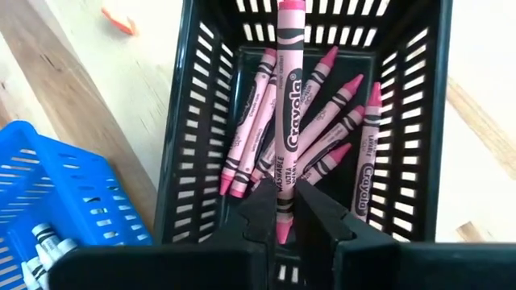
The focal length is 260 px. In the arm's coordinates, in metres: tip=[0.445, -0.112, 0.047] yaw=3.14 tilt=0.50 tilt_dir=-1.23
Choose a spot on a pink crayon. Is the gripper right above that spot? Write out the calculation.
Pink crayon: at (288, 121)
Where the gripper would land: (295, 184)
Offset right in the picture ~ 0.003 m
Offset up in the picture ~ 0.024 m
Picture right, in the arm's axes = (cos(yaw), sin(yaw)) = (cos(3.14), sin(3.14)) = (-1.000, 0.002)
Picture up, in the arm's axes = (-sin(yaw), cos(yaw)) = (-0.002, -1.000)
Move = offset right * picture right + offset up * picture up = 0.003 * (-1.000, 0.002) + 0.024 * (-0.002, -1.000) = (-0.003, -0.024) m
New position = tip + move = (0.445, -0.112) + (-0.003, -0.024) = (0.442, -0.136) m
Length of the move = sqrt((-0.003)**2 + (-0.024)**2) = 0.024 m
Lined up (within 0.02 m)? 0.024 >= 0.02, so no
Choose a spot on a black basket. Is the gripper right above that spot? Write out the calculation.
Black basket: at (184, 140)
Where the gripper would land: (295, 184)
Offset right in the picture ~ -0.049 m
Offset up in the picture ~ 0.022 m
Picture right, in the arm's axes = (cos(yaw), sin(yaw)) = (cos(3.14), sin(3.14)) = (-1.000, 0.002)
Picture up, in the arm's axes = (-sin(yaw), cos(yaw)) = (-0.002, -1.000)
Move = offset right * picture right + offset up * picture up = -0.049 * (-1.000, 0.002) + 0.022 * (-0.002, -1.000) = (0.049, -0.022) m
New position = tip + move = (0.445, -0.112) + (0.049, -0.022) = (0.494, -0.134) m
Length of the move = sqrt(0.049**2 + (-0.022)**2) = 0.054 m
Lined up (within 0.02 m)? 0.054 >= 0.02, so no
